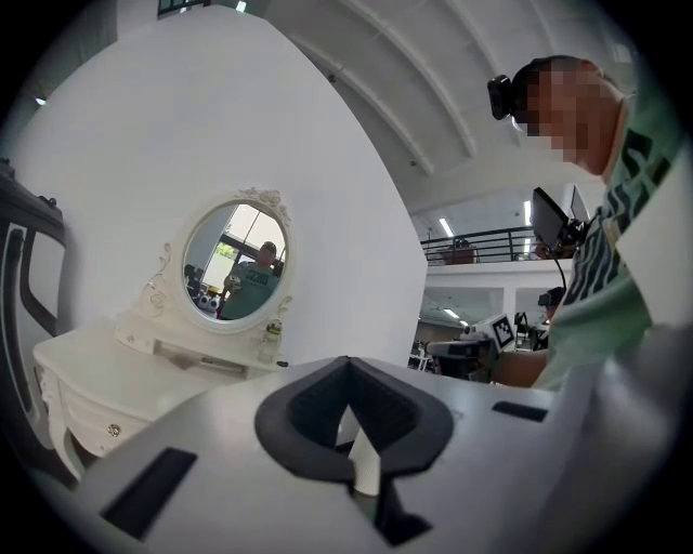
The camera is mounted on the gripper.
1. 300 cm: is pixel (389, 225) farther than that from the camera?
no
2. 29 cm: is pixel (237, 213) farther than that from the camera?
yes
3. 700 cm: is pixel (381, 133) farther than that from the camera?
no
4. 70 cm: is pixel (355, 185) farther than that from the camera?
yes
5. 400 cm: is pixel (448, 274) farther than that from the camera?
no
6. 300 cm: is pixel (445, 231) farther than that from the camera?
yes
